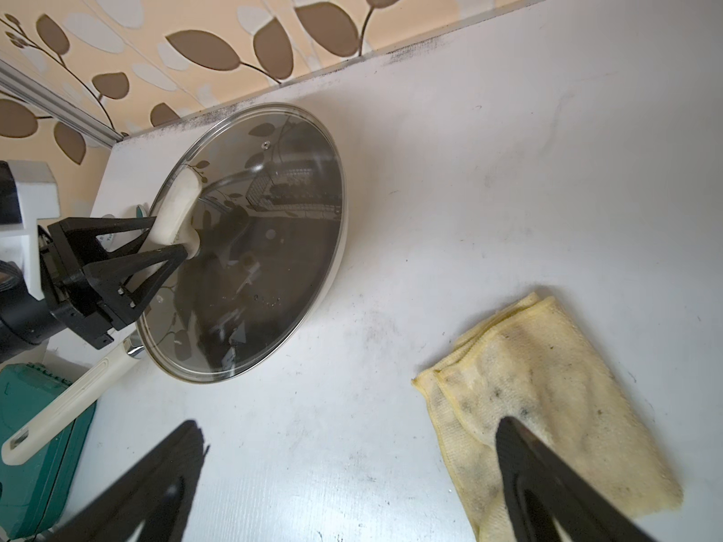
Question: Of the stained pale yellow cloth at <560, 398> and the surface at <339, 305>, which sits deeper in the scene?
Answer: The surface at <339, 305> is the farther one.

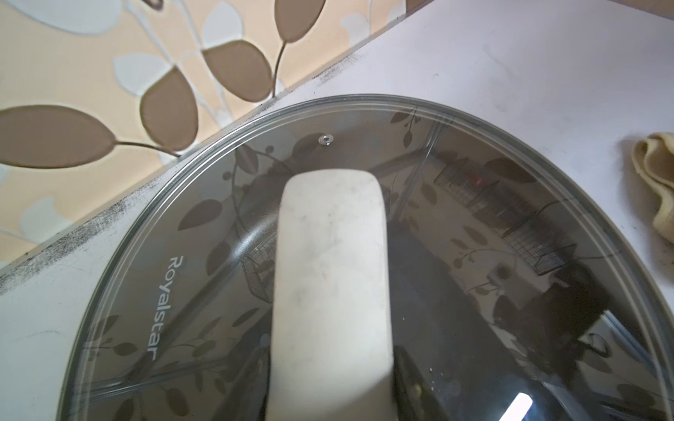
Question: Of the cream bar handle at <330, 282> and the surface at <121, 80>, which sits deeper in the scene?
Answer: The surface at <121, 80> is the farther one.

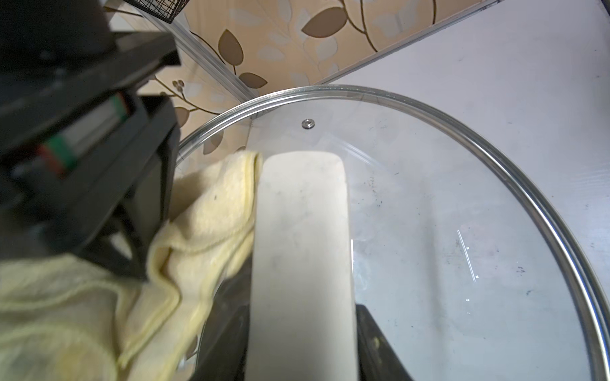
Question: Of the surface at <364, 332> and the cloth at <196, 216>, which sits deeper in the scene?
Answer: The cloth at <196, 216> is the farther one.

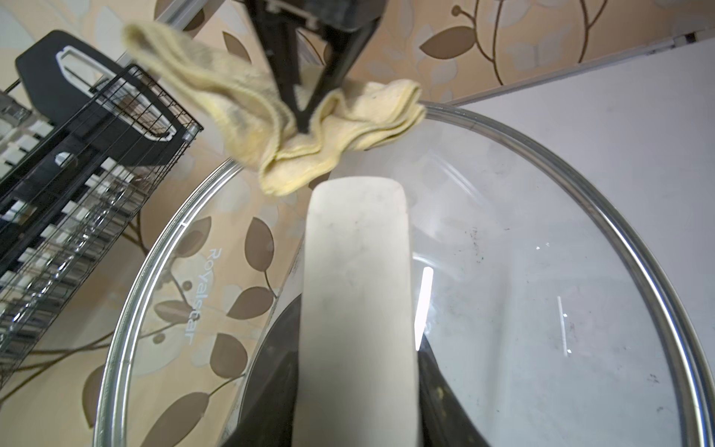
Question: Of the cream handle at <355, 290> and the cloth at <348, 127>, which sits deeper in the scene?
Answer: The cloth is the farther one.

